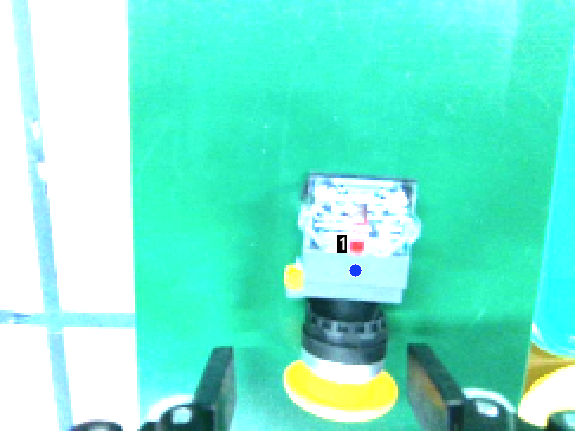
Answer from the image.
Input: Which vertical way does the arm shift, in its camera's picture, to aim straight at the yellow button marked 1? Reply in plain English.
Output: Needs to go up.
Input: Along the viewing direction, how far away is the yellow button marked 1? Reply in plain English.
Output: Roughly 0.136 m from the viewpoint.
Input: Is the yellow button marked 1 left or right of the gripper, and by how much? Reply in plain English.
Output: 0.010 m right to line up with the yellow button marked 1.
